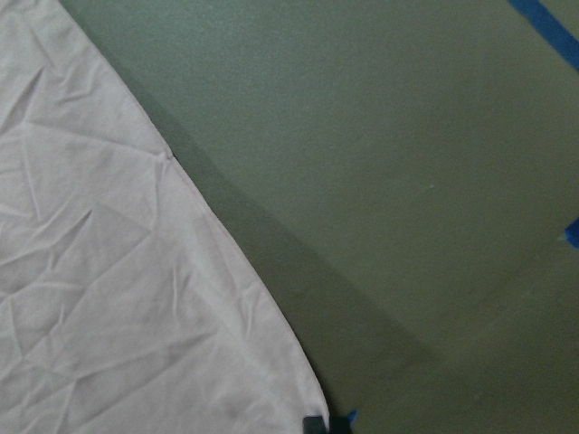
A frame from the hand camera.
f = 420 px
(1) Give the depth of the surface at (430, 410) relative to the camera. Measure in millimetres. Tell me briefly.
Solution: 179 mm, roughly.
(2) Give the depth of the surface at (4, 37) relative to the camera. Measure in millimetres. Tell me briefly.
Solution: 208 mm, roughly.
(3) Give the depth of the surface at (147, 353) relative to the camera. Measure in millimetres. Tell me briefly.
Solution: 189 mm, roughly.
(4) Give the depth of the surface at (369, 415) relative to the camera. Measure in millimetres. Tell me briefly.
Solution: 181 mm, roughly.
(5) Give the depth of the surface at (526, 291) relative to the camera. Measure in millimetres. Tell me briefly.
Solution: 180 mm, roughly.
